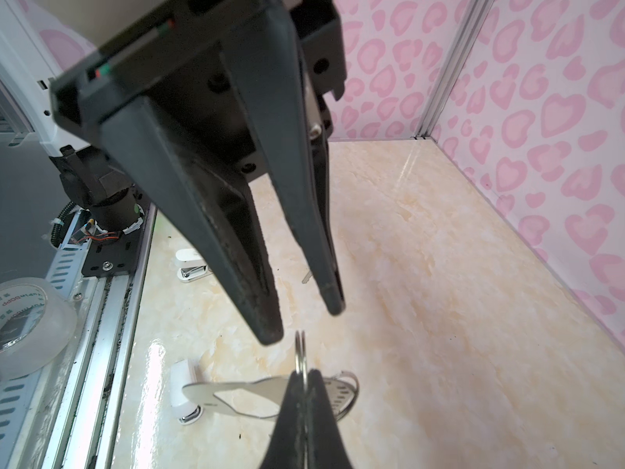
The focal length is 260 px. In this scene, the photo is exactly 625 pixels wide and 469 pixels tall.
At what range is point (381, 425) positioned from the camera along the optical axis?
1.029 feet

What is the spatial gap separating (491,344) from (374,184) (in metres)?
0.355

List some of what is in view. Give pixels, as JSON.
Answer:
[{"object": "keyring", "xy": [248, 398]}]

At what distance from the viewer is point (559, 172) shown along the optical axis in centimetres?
51.1

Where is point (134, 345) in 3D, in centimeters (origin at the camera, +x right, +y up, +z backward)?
(-23.0, -13.4, -33.0)

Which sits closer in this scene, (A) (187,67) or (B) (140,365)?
(A) (187,67)

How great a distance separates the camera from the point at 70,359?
12.13 inches

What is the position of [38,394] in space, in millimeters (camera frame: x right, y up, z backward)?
(-308, -168, -283)

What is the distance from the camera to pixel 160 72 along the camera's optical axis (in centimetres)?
7.4

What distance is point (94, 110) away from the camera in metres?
0.077

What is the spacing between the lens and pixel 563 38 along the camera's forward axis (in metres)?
0.494

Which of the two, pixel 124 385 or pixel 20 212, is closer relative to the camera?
pixel 124 385

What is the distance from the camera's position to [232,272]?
3.08 inches

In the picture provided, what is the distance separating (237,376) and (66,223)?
386 mm

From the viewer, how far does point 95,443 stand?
0.271 metres

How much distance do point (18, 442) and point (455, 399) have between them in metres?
0.491

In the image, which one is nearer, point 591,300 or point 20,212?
point 20,212

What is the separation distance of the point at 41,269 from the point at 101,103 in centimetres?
45.7
